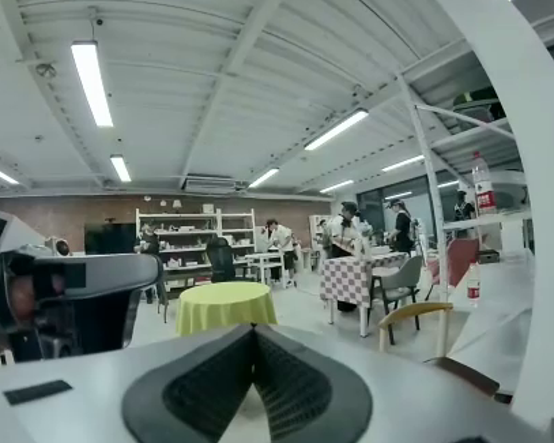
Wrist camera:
**Estimate the distance from the camera to the spot at pixel column 277, row 254. I need it in centimeters. No need to be exact. Answer in a sentence.**
The spot at pixel column 277, row 254 sits 427 cm from the camera.

**Is the spot at pixel column 109, row 121 or the spot at pixel column 221, row 115 the nearer one? Answer in a sentence.**
Of the spot at pixel column 109, row 121 and the spot at pixel column 221, row 115, the camera is closer to the spot at pixel column 109, row 121.

**What is the distance between the camera and the spot at pixel column 241, row 82 (centimeters)? No need to be exact. Answer in a sentence.**
The depth of the spot at pixel column 241, row 82 is 212 cm.

**Between the spot at pixel column 174, row 314 and the spot at pixel column 115, row 119, which is further from where the shot was taken? Answer in a sentence.**
Between the spot at pixel column 115, row 119 and the spot at pixel column 174, row 314, the greater distance from the camera belongs to the spot at pixel column 174, row 314.

**Could you estimate how far the spot at pixel column 129, row 98 is from the camera (centimeters)? No need to be exact. Answer in a sentence.**
The spot at pixel column 129, row 98 lies at roughly 192 cm from the camera.

